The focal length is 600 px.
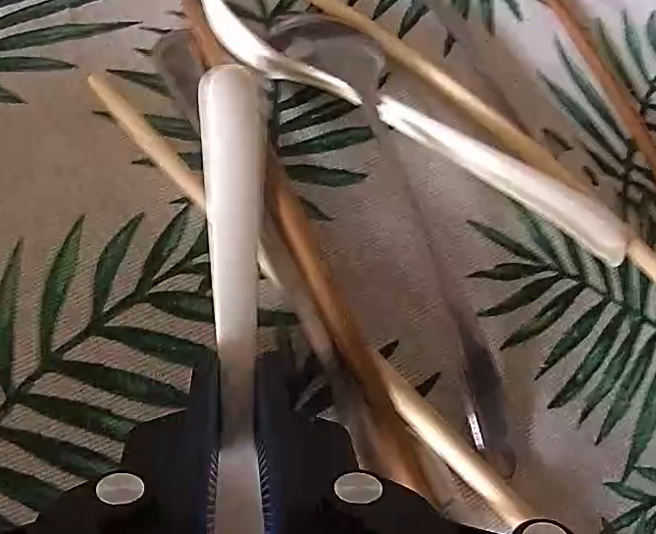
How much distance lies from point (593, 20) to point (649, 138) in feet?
0.17

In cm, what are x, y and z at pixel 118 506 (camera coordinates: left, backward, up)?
(2.8, -7.5, -3.3)

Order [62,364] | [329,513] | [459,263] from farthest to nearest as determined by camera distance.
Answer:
[459,263]
[62,364]
[329,513]

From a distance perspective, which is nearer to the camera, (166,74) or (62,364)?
(62,364)

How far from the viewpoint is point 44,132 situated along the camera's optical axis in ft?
0.49

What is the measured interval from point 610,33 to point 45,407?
21.6cm

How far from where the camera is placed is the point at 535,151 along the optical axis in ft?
0.52

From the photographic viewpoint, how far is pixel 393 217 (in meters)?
0.15

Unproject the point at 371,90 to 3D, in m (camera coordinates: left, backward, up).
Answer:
(-0.013, -0.166, 0.049)

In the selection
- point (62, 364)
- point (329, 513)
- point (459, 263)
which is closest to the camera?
point (329, 513)

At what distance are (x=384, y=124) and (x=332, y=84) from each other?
1.8 centimetres

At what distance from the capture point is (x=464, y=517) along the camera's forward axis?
0.12 meters

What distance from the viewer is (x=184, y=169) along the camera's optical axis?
0.490 ft

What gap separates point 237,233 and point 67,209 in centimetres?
4.8

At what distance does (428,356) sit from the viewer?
5.47 inches

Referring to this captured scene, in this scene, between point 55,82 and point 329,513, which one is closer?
point 329,513

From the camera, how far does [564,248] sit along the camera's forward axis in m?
0.15

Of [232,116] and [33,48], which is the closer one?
[232,116]

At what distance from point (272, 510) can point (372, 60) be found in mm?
132

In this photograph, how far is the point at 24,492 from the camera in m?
0.12

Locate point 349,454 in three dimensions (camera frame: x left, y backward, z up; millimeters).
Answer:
(-4, -92, -30)

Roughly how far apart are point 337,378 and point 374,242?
35 mm

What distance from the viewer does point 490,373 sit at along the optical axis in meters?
0.14
